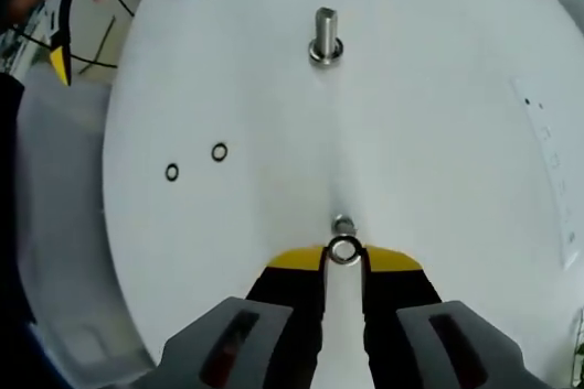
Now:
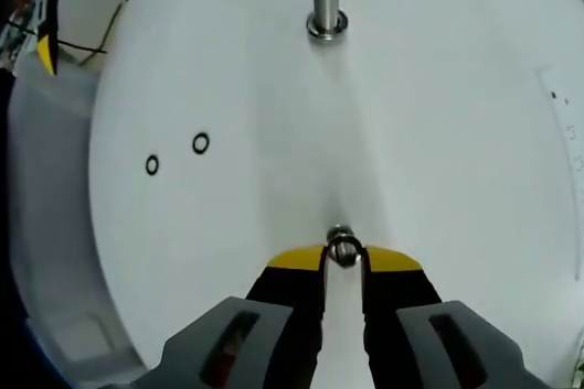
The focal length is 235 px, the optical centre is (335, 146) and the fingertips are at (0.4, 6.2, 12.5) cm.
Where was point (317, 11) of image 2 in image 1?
[318, 39]
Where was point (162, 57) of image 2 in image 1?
[174, 75]
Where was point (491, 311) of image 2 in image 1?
[487, 306]
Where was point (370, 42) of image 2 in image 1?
[364, 62]
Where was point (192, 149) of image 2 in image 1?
[211, 157]
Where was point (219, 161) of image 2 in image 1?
[230, 170]
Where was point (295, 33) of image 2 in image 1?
[296, 57]
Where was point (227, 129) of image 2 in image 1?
[237, 141]
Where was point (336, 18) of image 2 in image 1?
[334, 45]
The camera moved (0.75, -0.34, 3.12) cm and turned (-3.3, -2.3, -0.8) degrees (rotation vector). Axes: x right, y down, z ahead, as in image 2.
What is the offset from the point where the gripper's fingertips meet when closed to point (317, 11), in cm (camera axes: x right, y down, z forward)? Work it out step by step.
Match in image 1: (318, 39)
Lens distortion: too large to triangulate
Depth by eye ≈ 16.3 cm
Right of the camera ≈ -1.4 cm
Down from the camera ≈ -10.7 cm
From the fingertips = (right, down, depth) - fingertips = (-1.4, -10.7, 16.3) - (0.4, 6.2, 12.5) = (-1.8, -16.9, 3.8) cm
Between the fingers? no
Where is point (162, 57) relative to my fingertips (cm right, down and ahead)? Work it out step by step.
Match in image 1: (174, 75)
Lens distortion: too large to triangulate
Depth by eye ≈ 19.4 cm
Right of the camera ≈ -19.1 cm
Down from the camera ≈ -9.8 cm
From the fingertips = (right, down, depth) - fingertips = (-19.1, -9.8, 19.4) - (0.4, 6.2, 12.5) = (-19.5, -16.0, 6.9) cm
Between the fingers? no
